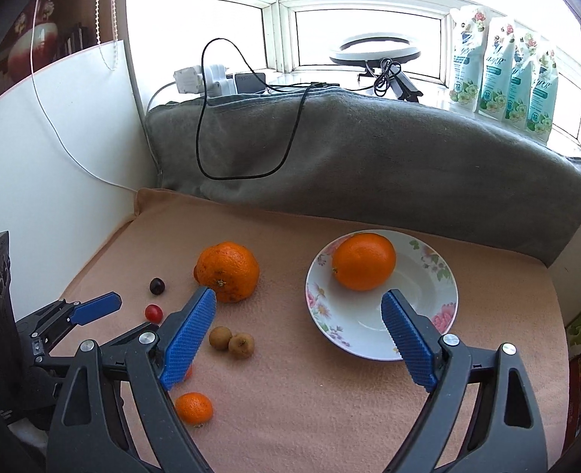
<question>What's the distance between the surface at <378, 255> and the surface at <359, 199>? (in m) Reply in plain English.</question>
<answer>Straight-line distance, the surface at <378, 255> to the surface at <359, 199>: 0.097 m.</answer>
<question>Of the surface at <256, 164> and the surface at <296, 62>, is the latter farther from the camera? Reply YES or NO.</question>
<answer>YES</answer>
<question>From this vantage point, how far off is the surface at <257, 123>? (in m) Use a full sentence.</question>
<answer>In camera coordinates, the surface at <257, 123> has a depth of 0.283 m.</answer>
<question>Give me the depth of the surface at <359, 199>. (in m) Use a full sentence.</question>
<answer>The camera's distance to the surface at <359, 199> comes out to 0.299 m.</answer>
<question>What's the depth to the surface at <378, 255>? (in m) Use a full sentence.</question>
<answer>The estimated depth of the surface at <378, 255> from the camera is 0.231 m.</answer>
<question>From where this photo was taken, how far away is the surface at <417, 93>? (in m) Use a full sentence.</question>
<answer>From the lens, the surface at <417, 93> is about 0.220 m away.</answer>
